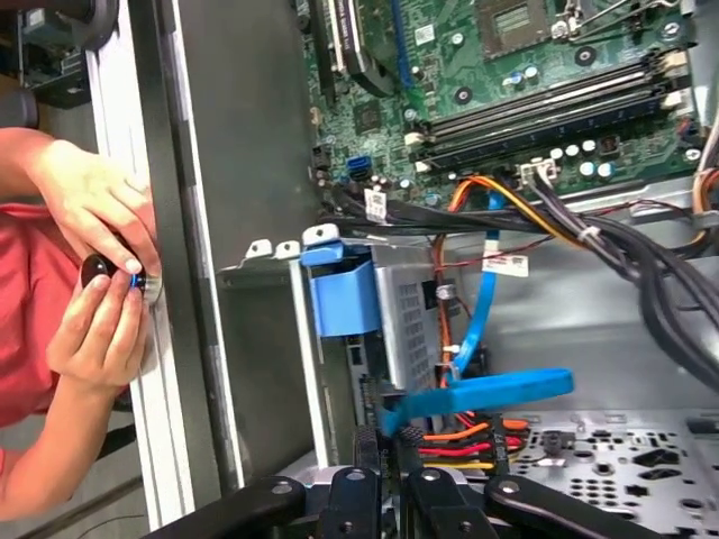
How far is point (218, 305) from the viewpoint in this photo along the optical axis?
209 mm

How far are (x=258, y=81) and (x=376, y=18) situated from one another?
0.09 metres

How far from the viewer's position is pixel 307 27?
0.35 m

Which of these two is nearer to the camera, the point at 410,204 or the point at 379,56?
the point at 410,204

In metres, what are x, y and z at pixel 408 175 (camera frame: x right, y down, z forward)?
(0.037, -0.071, 0.322)

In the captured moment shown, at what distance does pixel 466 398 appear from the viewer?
14.3cm

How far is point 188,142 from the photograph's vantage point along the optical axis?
0.698 feet

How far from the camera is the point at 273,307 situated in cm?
28.4

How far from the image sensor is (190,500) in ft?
1.52

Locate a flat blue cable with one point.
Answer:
(483,393)

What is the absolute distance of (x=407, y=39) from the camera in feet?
1.05

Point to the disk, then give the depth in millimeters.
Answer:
[343, 294], 189 millimeters

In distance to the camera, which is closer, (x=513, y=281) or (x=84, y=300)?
(x=513, y=281)

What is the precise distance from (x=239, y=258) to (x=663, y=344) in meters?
0.20

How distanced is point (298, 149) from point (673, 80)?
0.763 feet

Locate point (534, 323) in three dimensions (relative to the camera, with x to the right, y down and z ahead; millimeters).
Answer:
(122, 34, 305)

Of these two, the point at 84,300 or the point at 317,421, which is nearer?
the point at 317,421

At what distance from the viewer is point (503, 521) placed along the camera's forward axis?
0.345 feet

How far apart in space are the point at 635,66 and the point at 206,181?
24.5 centimetres
